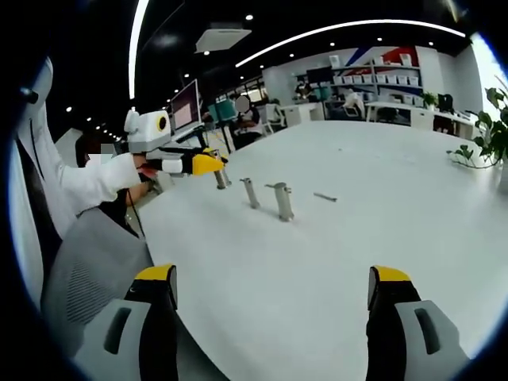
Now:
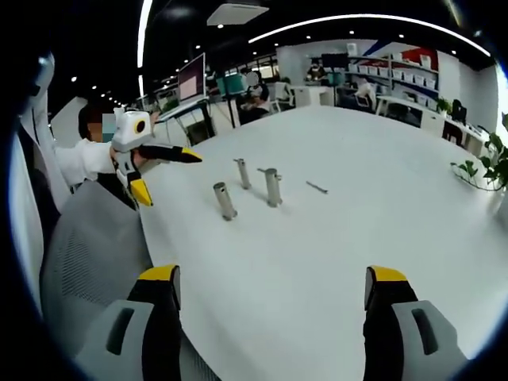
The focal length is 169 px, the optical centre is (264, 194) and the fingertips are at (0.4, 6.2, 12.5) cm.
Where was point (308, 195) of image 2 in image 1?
[318, 205]
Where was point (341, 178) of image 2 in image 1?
[346, 185]
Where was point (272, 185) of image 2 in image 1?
[283, 199]
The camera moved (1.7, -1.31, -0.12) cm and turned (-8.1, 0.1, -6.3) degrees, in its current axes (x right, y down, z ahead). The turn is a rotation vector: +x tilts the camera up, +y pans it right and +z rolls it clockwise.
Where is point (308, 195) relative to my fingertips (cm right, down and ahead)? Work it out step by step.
Match in image 1: (318, 205)
Lens distortion: small
With the camera's turn undone = (318, 205) rotated by (8.1, -0.1, 6.3) degrees = (317, 187)
Shift in x = 317 − 308 = 9 px, too small to triangulate
Estimated depth ≈ 29.6 cm
Right of the camera ≈ 8.0 cm
Down from the camera ≈ 0.3 cm
From the fingertips = (right, down, depth) − fingertips = (8.0, 0.3, 29.6) − (0.4, 6.2, 12.5) = (7.6, -5.9, 17.1) cm
Between the fingers? no
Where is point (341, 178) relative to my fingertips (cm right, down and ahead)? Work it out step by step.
Match in image 1: (346, 185)
Lens distortion: small
With the camera's turn undone = (346, 185) rotated by (8.1, -0.1, 6.3) degrees = (349, 170)
Shift in x = 349 − 341 = 8 px, too small to triangulate
Estimated depth ≈ 32.2 cm
Right of the camera ≈ 16.0 cm
Down from the camera ≈ -3.3 cm
From the fingertips = (right, down, depth) − fingertips = (16.0, -3.3, 32.2) − (0.4, 6.2, 12.5) = (15.6, -9.5, 19.7) cm
Between the fingers? no
